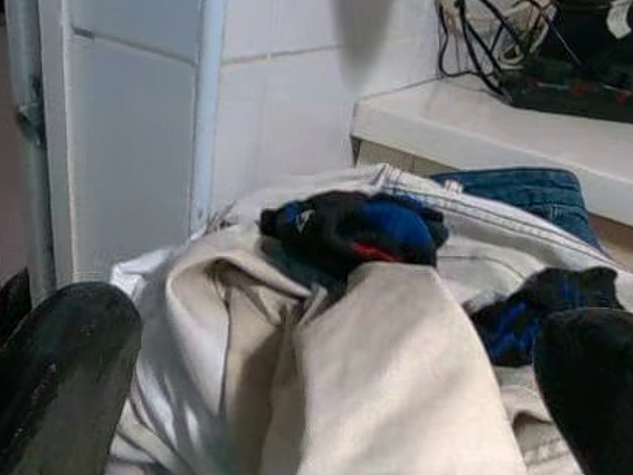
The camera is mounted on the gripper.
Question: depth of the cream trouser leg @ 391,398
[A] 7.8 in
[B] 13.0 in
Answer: A

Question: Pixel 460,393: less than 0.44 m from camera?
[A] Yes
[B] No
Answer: A

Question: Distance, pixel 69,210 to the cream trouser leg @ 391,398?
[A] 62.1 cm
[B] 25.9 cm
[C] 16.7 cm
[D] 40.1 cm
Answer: D

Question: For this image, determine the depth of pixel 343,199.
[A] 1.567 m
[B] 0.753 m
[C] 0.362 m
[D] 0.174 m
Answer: C

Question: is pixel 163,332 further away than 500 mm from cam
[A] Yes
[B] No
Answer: B

